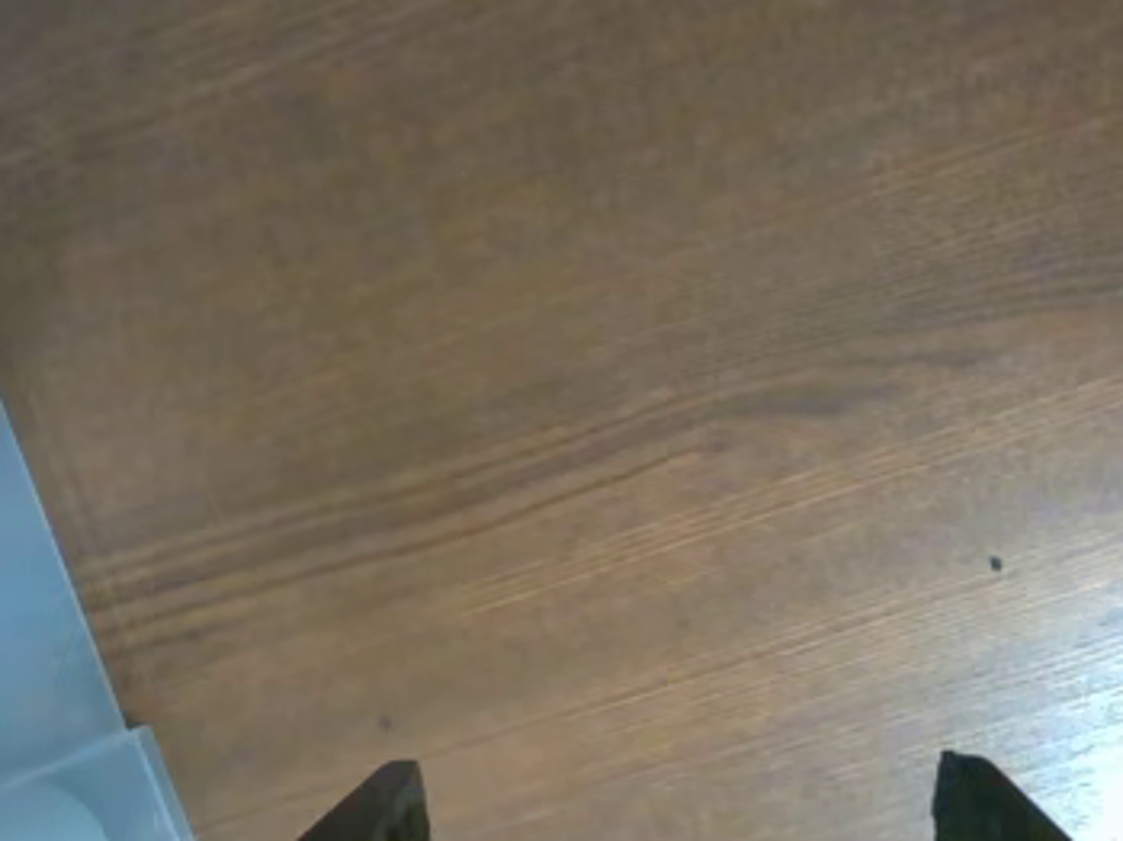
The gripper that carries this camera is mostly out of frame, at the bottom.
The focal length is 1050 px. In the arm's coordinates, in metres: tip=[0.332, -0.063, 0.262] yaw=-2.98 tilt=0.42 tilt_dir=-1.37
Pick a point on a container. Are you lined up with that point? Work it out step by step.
Container: at (20, 826)
Spot straight below the gripper: (675, 530)
Error right in the picture ≈ -0.190 m
Error up in the picture ≈ -0.083 m
Picture right, in the arm's axes = (cos(yaw), sin(yaw)) = (cos(-2.98), sin(-2.98)) = (-0.987, -0.161)
Picture up, in the arm's axes = (-sin(yaw), cos(yaw)) = (0.161, -0.987)
Move = error right × picture right + error up × picture up = -0.190 × (-0.987, -0.161) + (-0.083) × (0.161, -0.987) = (0.174, 0.113) m
New position = tip + move = (0.332, -0.063) + (0.174, 0.113) = (0.506, 0.050) m
Length of the move = √(0.174² + 0.113²) = 0.207 m
Lined up (within 0.02 m)? 0.207 ≥ 0.02, so no
